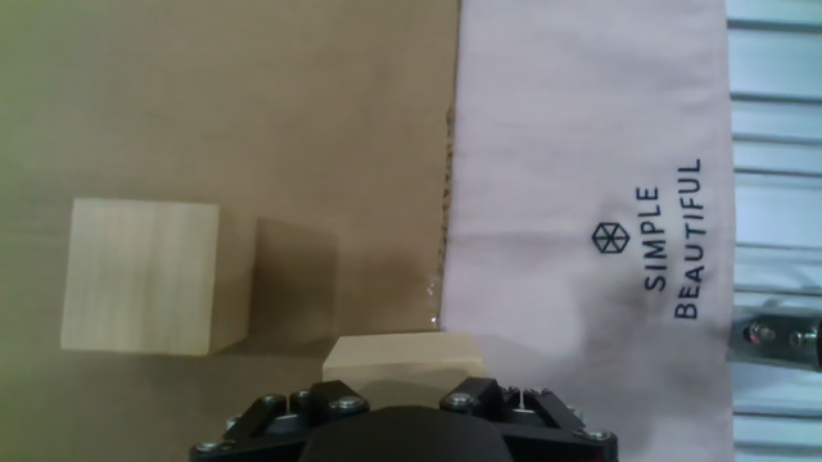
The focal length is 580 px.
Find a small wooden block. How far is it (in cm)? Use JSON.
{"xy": [161, 254], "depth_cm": 23.7}
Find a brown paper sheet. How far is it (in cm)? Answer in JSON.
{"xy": [258, 107], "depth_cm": 30.2}
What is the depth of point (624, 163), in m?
0.30
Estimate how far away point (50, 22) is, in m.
0.30
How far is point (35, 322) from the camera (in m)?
0.29
